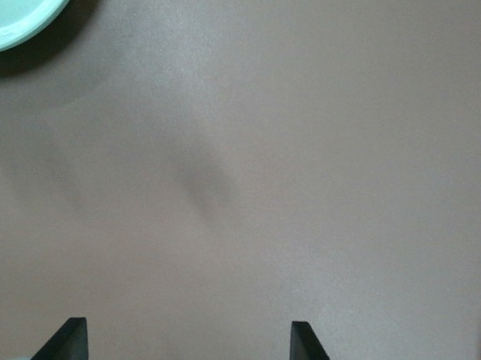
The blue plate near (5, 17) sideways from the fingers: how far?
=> Estimate: 0.14 m left.
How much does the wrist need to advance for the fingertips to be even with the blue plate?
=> Roughly 0.11 m.
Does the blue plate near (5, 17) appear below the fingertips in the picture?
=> No.
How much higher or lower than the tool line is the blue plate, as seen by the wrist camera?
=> Jog 0.20 m up.
